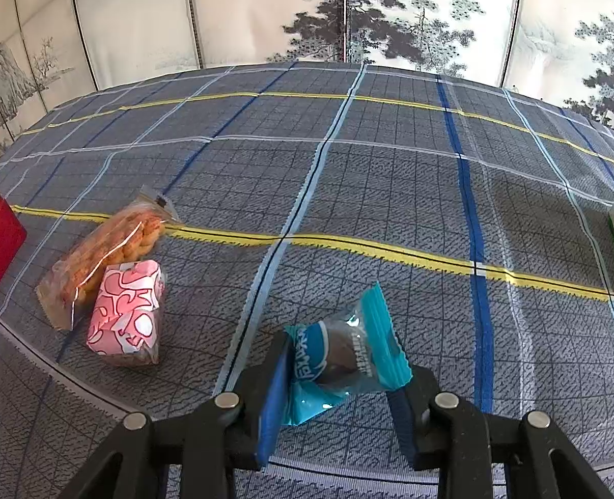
Prompt: Which sits closer to the camera, the spot at pixel (334, 271) or the spot at pixel (489, 159), in this frame?
Response: The spot at pixel (334, 271)

Prompt: Depth check: which is nearer the camera, the spot at pixel (179, 242) or the spot at pixel (503, 308)?
Response: The spot at pixel (503, 308)

Prompt: Which is closer to where the photo was taken from, the spot at pixel (206, 198) or the spot at pixel (360, 233)?
Response: The spot at pixel (360, 233)

Prompt: What's the spatial distance between the spot at pixel (334, 271) and the spot at pixel (503, 308)? A rough figure will do.
Response: 0.09m

Prompt: Please report the distance between the lens and the spot at pixel (173, 408). A rough figure will do.
Response: 0.11m

